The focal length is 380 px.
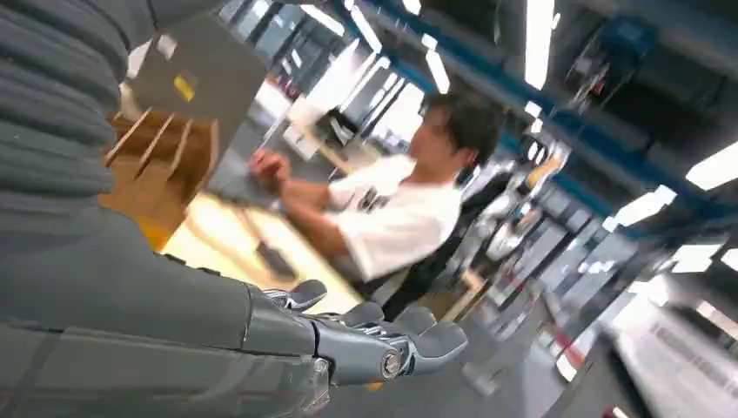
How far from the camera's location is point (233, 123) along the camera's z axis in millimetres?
651

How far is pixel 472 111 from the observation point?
945mm
